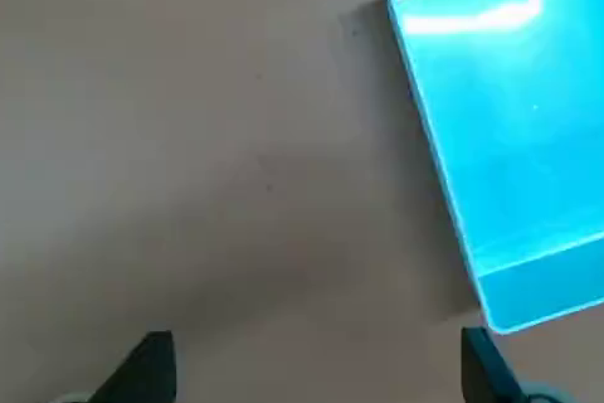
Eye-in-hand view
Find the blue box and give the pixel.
568,97
